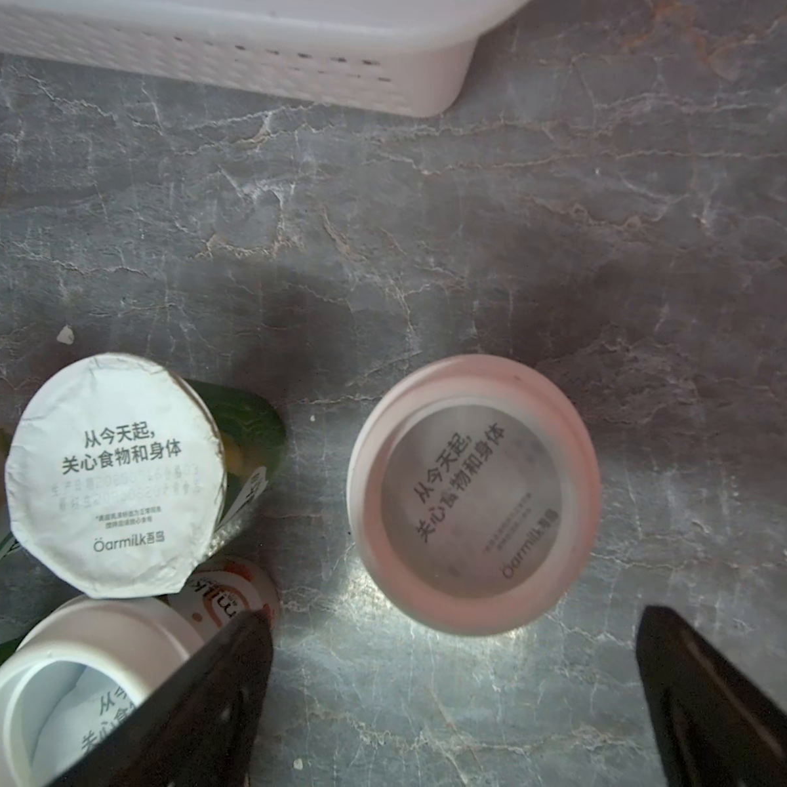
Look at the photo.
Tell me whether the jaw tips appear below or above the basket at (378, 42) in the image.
Below
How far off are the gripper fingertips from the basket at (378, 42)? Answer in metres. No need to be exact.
About 0.12 m
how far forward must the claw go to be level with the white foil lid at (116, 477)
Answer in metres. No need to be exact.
About 0.05 m
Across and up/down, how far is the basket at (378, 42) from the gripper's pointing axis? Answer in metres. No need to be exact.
0.01 m left, 0.11 m up
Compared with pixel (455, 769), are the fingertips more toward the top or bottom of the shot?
Top
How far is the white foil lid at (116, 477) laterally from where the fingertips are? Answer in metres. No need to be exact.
0.11 m left
